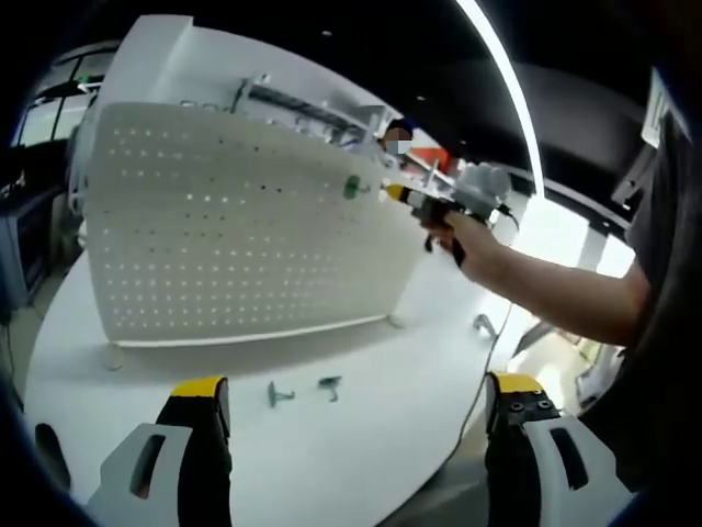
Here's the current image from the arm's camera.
(1) 190 mm — is the surface at <268, 361> closer than that to the camera? Answer yes or no.
Solution: no
(2) I need to know which of the surface at <202, 126> and the surface at <332, 113> is farther from the camera.
Solution: The surface at <332, 113> sits farther back.
(3) Camera-wise, the surface at <202, 161> or the surface at <374, 270>, which is closer?
Solution: It looks like the surface at <202, 161> is nearer.
(4) Say the depth of the surface at <241, 292>. Measure in millimetres.
Solution: Close to 353 mm.
(5) Need depth of the surface at <249, 158> from the camera. Measure in millimetres.
Solution: Depth: 267 mm.
(6) Estimate the distance that separates the surface at <374, 270> and the surface at <332, 113>. Measure in millimetres.
Solution: Close to 2400 mm.
